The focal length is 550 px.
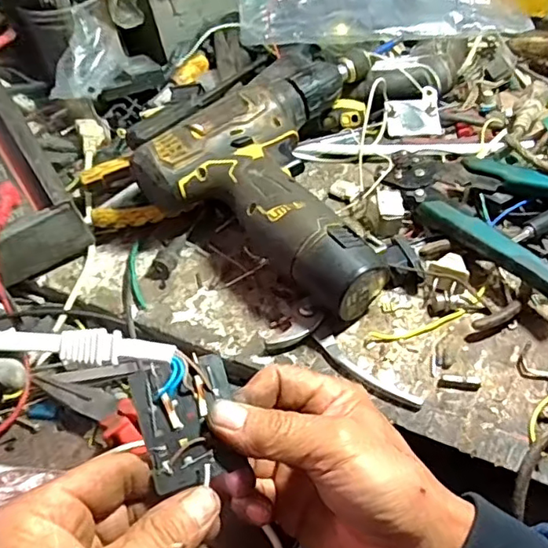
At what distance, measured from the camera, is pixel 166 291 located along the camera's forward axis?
0.408 meters

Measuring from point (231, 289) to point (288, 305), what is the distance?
1.73 inches

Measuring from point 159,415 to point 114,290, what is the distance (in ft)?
0.565

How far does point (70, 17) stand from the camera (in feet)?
1.826

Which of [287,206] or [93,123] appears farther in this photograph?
[93,123]

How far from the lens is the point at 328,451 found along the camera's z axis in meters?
0.249

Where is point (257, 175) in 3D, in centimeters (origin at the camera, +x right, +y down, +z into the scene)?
(-0.9, -6.6, 39.0)

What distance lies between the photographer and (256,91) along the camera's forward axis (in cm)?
43.2

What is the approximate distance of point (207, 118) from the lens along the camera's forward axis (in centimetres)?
41.8

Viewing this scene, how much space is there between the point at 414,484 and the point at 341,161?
308 mm

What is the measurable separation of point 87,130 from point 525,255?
40.0 cm

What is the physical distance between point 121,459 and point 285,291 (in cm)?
16.4

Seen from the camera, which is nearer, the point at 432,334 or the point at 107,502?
the point at 107,502

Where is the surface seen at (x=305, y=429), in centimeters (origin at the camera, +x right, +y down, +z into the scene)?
(1.5, 7.3, 25.6)

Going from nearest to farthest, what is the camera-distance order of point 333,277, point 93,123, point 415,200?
point 333,277 < point 415,200 < point 93,123

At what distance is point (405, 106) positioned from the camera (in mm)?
489

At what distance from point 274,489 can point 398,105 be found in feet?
1.128

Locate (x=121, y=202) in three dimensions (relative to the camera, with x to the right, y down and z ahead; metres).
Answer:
(-0.116, -0.054, 0.461)

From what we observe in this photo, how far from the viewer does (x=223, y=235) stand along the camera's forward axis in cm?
43.6

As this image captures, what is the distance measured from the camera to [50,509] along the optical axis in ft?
0.753

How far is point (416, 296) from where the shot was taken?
1.235 ft

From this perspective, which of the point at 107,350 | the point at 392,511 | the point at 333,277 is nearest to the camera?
the point at 392,511
